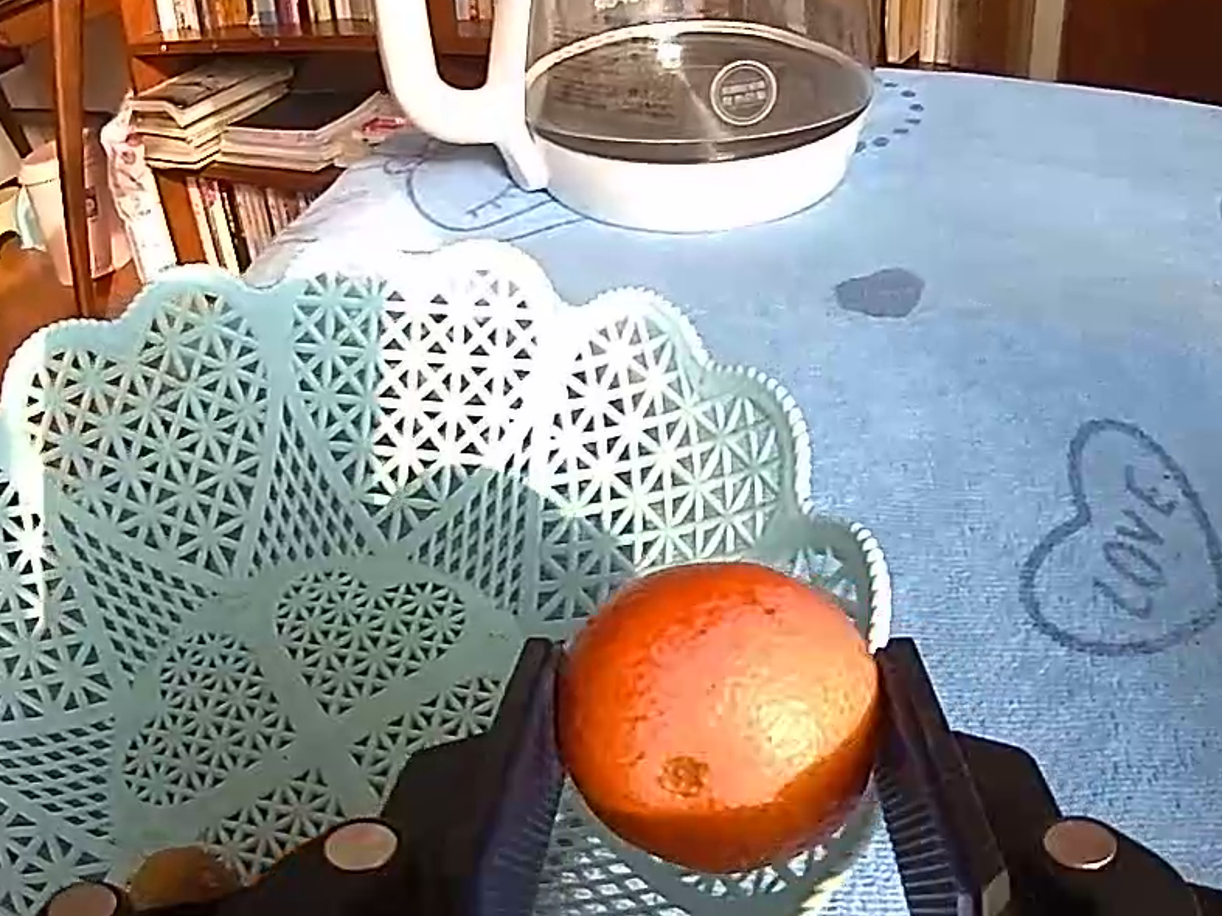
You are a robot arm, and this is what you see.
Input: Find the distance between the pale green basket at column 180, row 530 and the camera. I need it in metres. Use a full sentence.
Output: From the lens, the pale green basket at column 180, row 530 is about 0.207m away.
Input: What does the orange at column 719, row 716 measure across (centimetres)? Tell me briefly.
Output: Width-wise, the orange at column 719, row 716 comes in at 3.7cm.
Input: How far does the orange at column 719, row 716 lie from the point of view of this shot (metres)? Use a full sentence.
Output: The estimated depth of the orange at column 719, row 716 from the camera is 0.100m.
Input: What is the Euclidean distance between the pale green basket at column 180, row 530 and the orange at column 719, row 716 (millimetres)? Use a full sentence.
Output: The actual distance between the pale green basket at column 180, row 530 and the orange at column 719, row 716 is close to 169mm.
